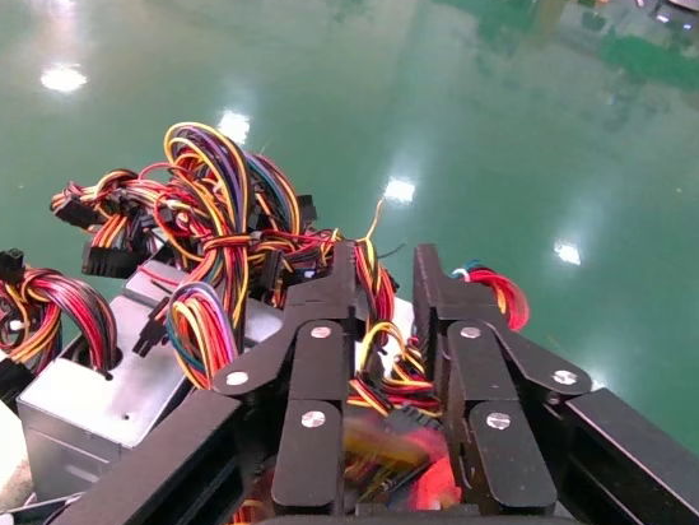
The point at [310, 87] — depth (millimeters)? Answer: The point at [310, 87] sits about 2340 millimeters away.
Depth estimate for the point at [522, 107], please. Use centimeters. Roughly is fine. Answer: I'd say 250 centimeters.
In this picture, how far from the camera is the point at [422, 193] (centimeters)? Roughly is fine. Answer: Its depth is about 197 centimeters.
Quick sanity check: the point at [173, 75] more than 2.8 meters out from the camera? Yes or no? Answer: No.
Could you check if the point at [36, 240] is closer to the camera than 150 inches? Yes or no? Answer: Yes.
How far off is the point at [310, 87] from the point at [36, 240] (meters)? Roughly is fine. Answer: It's about 1.27 meters.
